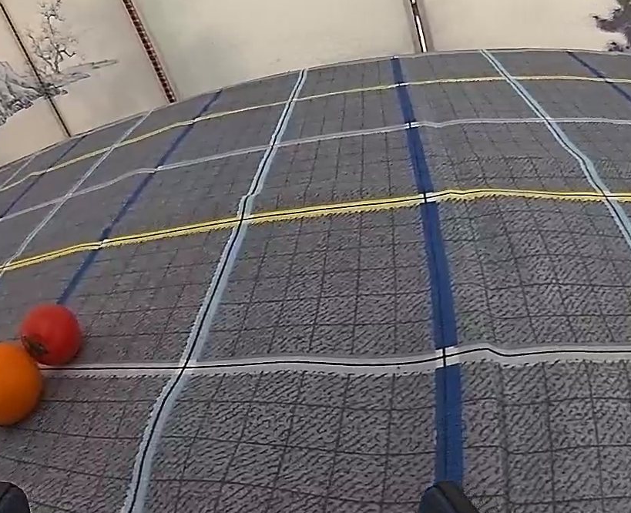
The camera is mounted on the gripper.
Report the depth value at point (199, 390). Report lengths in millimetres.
Close to 174 millimetres.
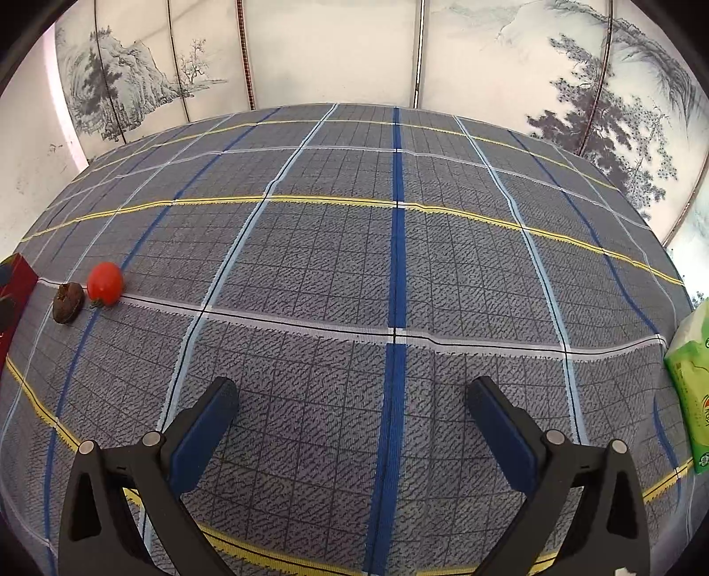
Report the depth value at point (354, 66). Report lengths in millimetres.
Close to 535 millimetres.
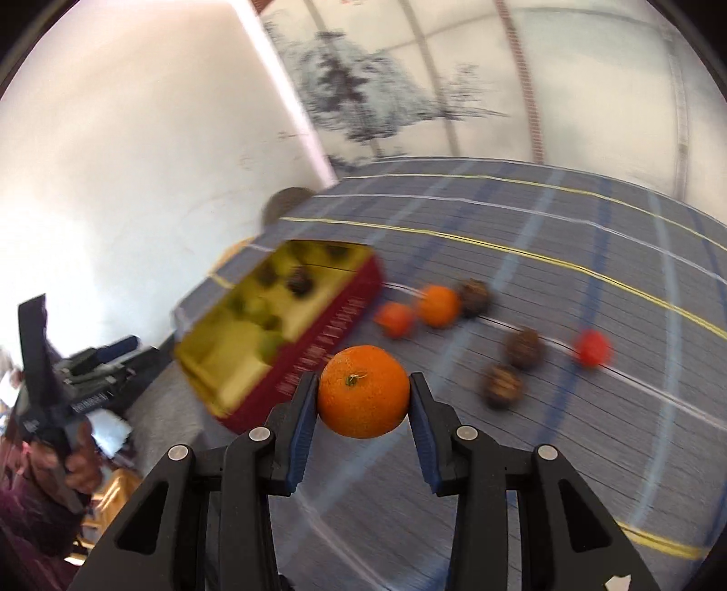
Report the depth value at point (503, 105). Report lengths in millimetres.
Close to 647 millimetres.
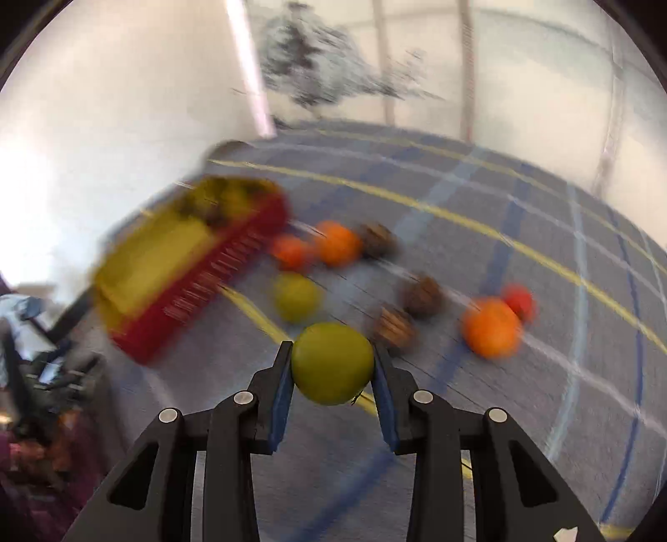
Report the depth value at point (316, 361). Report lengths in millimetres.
Close to 94 millimetres.
